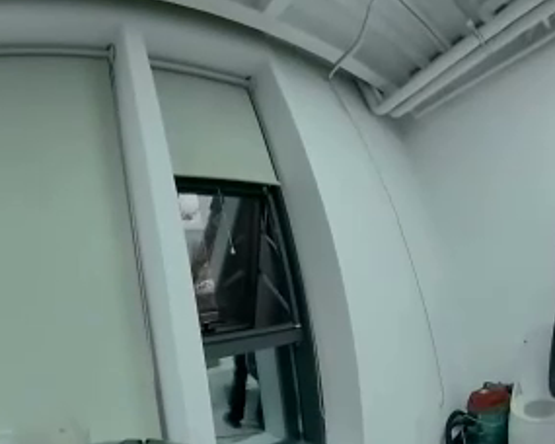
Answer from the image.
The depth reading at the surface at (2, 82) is 0.91 meters.
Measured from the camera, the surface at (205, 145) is 1.47 meters away.
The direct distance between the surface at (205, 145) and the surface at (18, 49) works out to 1.03 meters.
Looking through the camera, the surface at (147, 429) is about 0.75 meters away.
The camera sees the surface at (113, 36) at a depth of 1.29 meters.
